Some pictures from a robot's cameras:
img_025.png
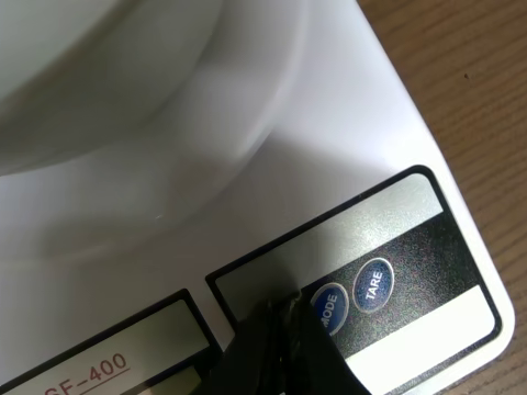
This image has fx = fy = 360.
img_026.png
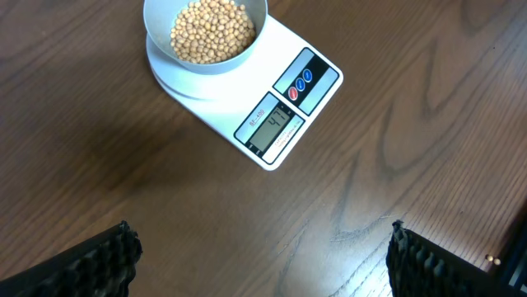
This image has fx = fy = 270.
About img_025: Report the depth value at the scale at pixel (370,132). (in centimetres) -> 9.6
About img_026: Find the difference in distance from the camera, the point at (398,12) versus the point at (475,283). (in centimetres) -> 30.2
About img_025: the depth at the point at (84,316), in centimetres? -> 9.6
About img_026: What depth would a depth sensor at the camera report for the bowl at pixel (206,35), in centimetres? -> 28.9
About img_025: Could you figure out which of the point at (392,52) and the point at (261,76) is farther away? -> point at (392,52)
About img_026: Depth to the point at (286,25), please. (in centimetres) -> 35.2
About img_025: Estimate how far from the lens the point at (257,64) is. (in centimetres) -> 9.5
